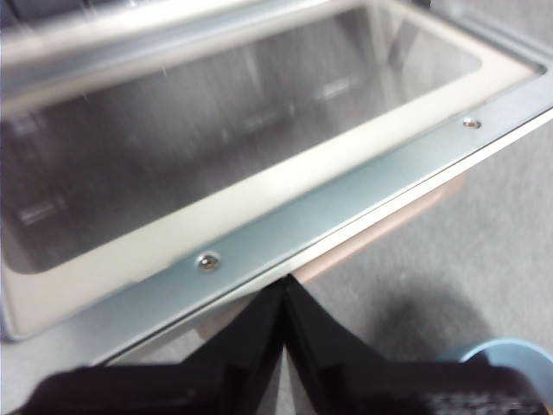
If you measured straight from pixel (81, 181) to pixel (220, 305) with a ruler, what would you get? 0.092 meters
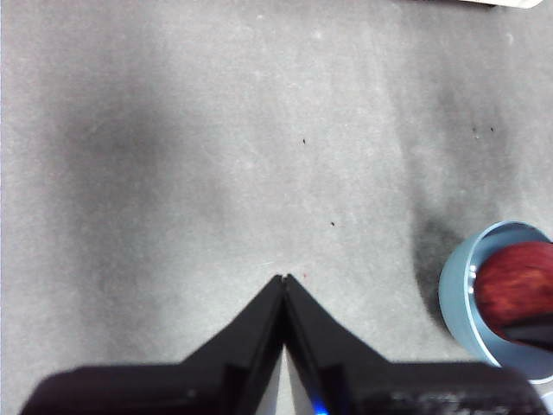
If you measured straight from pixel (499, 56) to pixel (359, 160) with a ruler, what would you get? 0.233 meters
